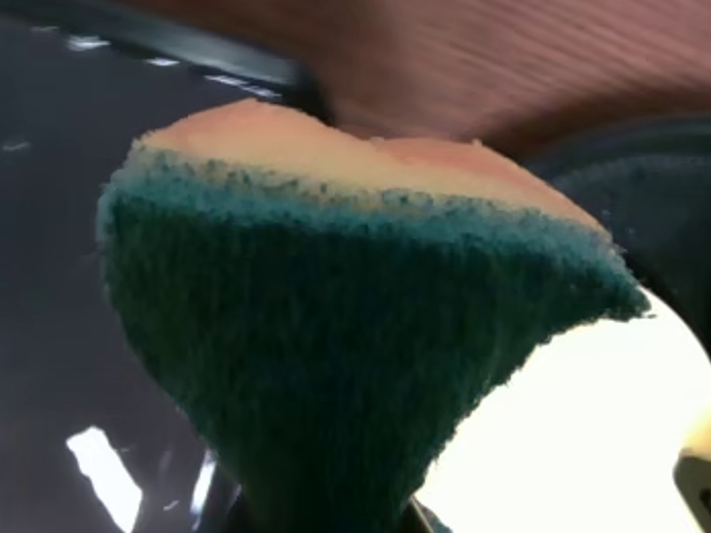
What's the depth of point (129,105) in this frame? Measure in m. Around 0.246 m.
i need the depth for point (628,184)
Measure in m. Around 0.286 m.
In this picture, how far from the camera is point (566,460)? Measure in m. Around 0.291 m.
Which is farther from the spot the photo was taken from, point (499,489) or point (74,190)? Point (499,489).
